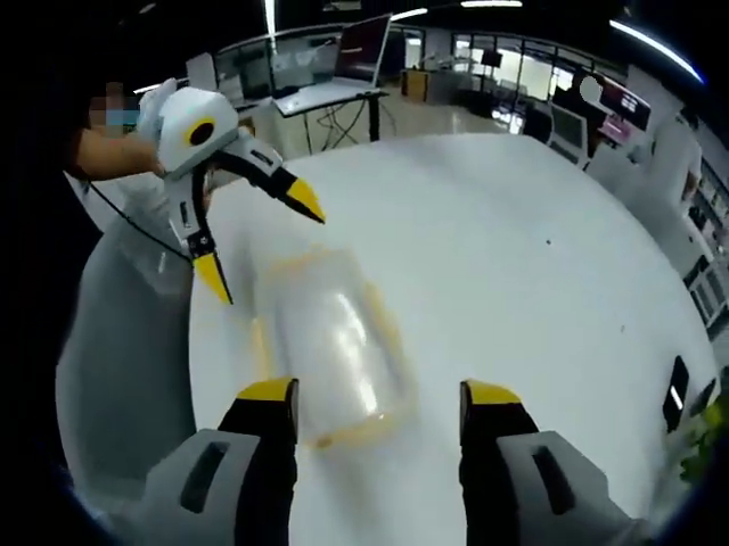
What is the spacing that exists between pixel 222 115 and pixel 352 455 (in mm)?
312

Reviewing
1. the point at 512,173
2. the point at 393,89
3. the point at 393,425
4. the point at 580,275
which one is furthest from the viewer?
the point at 393,89

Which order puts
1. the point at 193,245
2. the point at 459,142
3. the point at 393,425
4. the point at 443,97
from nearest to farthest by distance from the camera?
the point at 193,245 → the point at 393,425 → the point at 459,142 → the point at 443,97

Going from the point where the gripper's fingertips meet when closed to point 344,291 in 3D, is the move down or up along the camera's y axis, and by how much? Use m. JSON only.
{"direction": "up", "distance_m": 0.037}

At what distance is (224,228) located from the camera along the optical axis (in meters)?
0.392

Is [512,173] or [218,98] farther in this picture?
[512,173]

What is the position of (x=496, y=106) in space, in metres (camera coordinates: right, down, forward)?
(2.336, -3.286, 3.340)

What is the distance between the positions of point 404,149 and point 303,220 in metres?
0.349

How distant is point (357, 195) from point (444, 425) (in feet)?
1.265

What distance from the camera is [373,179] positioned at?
45.6 cm

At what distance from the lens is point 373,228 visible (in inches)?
14.32

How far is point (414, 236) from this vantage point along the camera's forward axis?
0.350 m

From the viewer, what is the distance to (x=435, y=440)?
0.185 meters

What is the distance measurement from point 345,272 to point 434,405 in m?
0.194

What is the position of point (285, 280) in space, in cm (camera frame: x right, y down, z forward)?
(-11.9, 0.5, 30.8)

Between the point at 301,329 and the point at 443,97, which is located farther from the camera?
the point at 443,97

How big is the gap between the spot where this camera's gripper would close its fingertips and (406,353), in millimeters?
120

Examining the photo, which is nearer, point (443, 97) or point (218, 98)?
point (218, 98)

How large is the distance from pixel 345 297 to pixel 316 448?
0.578 ft

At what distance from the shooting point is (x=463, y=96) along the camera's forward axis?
139.93 inches

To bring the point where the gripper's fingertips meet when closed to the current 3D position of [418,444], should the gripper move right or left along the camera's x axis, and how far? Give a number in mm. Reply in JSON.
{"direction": "right", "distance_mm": 30}

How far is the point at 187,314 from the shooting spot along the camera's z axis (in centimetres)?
30.9

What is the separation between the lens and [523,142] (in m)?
0.668

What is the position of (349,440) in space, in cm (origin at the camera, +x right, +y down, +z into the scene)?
(-2.4, 15.5, 18.9)

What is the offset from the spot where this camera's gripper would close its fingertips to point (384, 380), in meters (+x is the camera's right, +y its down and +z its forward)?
(-0.001, 0.049, 0.098)

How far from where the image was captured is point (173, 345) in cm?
26.7

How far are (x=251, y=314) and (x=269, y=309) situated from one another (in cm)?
2.7
